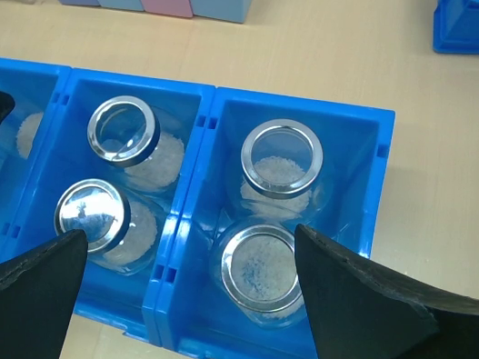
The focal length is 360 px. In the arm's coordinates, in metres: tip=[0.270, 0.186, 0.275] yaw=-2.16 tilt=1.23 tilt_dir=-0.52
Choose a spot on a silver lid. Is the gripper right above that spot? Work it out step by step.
Silver lid: at (92, 205)
Spot straight below the gripper: (231, 275)
Error right in the image ≈ -0.121 m
Error up in the image ≈ 0.064 m
Image right, in the arm's axes = (cos(yaw), sin(yaw)) = (cos(-2.16), sin(-2.16)) = (-0.556, -0.831)
Image up, in the arm's axes = (-sin(yaw), cos(yaw)) = (0.831, -0.556)
Move = error right × image right + error up × image up = -0.121 × (-0.556, -0.831) + 0.064 × (0.831, -0.556) = (0.120, 0.065) m
Goal = tip + move = (0.270, 0.186) + (0.120, 0.065) = (0.390, 0.251) m
Length of the move = √(0.120² + 0.065²) = 0.136 m
Lined up (within 0.02 m)? 0.136 ≥ 0.02, so no
